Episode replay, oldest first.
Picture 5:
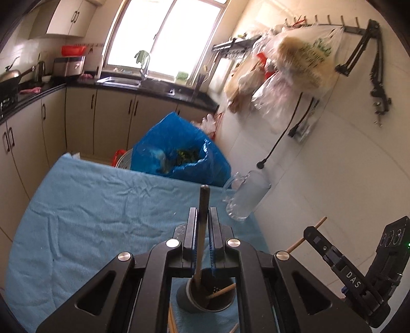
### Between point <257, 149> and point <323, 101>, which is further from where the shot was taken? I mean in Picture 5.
Point <257, 149>

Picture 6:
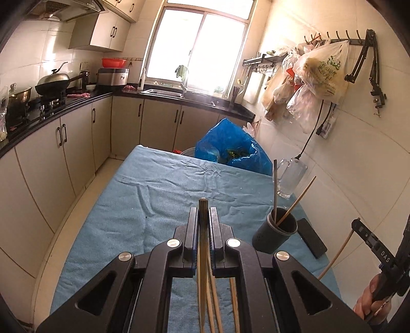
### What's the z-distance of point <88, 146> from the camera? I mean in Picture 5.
1.259 m

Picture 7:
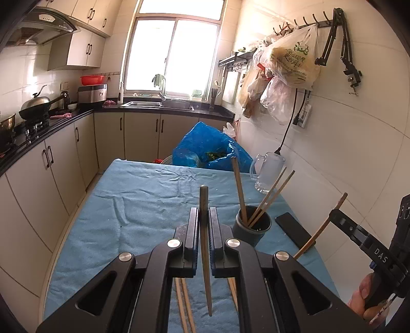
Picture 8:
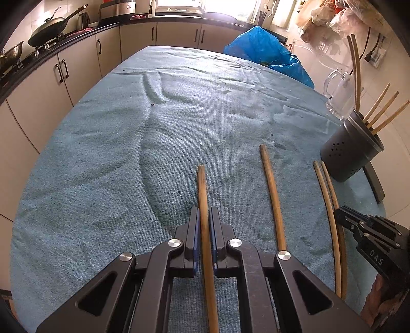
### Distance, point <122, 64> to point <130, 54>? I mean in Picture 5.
0.162 m

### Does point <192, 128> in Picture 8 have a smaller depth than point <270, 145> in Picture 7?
Yes

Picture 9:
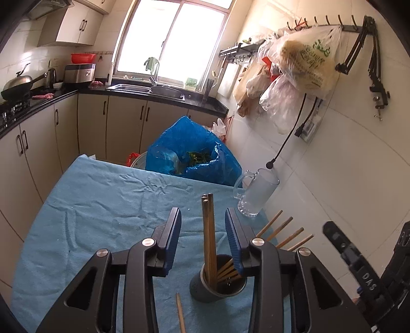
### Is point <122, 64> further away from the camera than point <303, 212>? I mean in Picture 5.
Yes

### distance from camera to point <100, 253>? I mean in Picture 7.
0.255 m

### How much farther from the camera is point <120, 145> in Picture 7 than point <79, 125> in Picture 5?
0.373 m

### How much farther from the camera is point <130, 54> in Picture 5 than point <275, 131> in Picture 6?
0.261 m

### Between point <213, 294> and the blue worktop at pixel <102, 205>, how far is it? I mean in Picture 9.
0.334 m

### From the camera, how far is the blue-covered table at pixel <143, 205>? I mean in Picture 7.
0.422 m

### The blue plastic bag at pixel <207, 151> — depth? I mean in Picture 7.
0.932 m

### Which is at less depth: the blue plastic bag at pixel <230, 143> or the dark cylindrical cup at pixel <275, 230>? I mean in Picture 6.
The dark cylindrical cup

